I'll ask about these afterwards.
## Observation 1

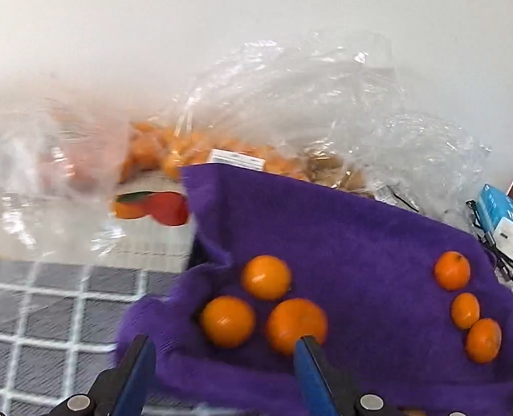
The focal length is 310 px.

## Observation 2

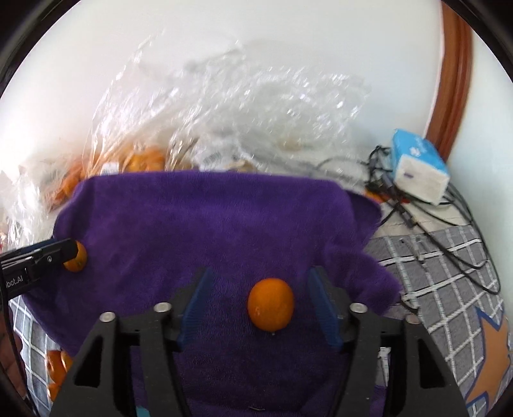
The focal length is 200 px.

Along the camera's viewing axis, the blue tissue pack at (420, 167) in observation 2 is 19.8 cm out.
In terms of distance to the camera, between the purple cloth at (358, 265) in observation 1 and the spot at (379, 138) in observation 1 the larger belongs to the spot at (379, 138) in observation 1.
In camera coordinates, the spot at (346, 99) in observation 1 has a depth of 36.8 cm.
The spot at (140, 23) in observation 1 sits 31.4 cm from the camera.
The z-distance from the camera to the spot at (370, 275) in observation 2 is 11.1 cm.
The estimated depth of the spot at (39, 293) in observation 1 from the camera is 17.6 cm.
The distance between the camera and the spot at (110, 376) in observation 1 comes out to 7.4 cm.
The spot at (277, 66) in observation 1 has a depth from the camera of 31.7 cm.
